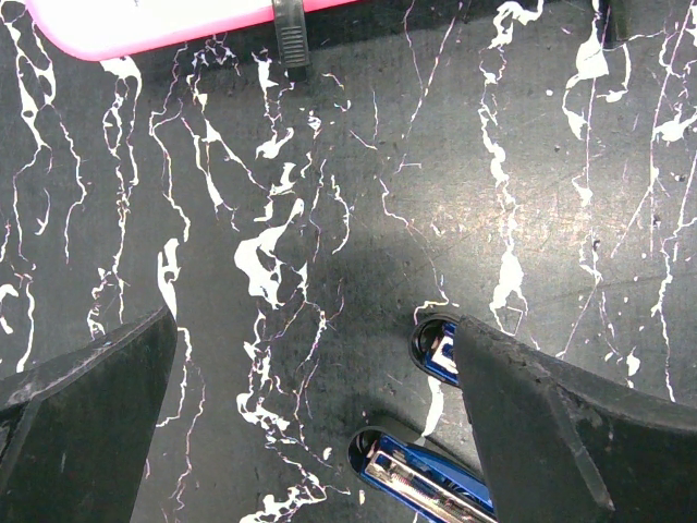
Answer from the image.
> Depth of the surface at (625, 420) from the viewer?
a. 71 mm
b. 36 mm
a. 71 mm
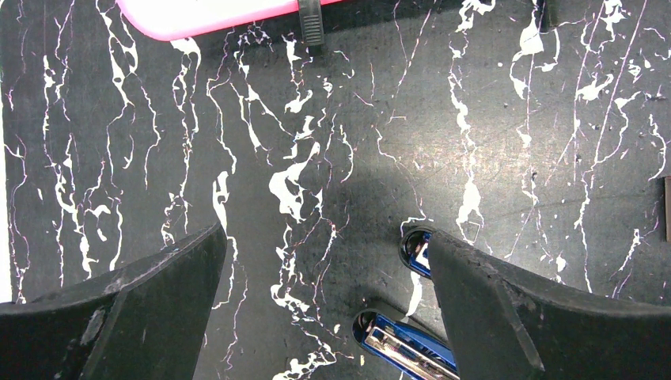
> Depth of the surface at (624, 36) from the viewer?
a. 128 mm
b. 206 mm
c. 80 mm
b. 206 mm
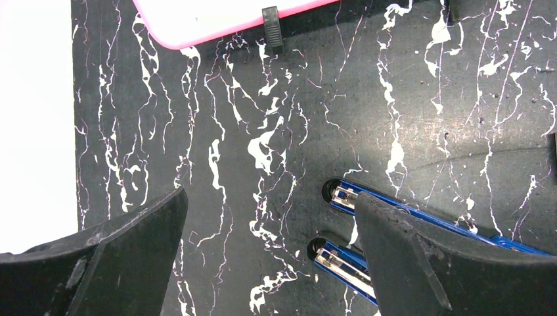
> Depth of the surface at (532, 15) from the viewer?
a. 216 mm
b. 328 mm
a. 216 mm
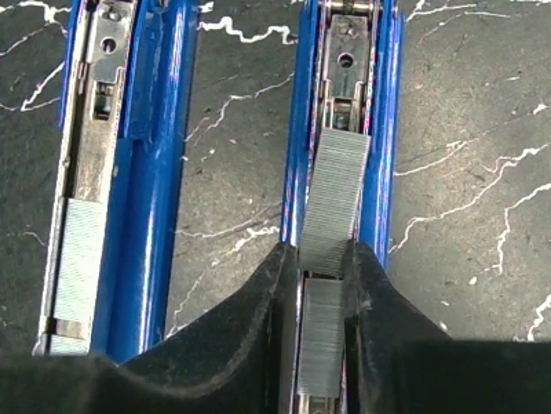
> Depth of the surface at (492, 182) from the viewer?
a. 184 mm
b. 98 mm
a. 184 mm
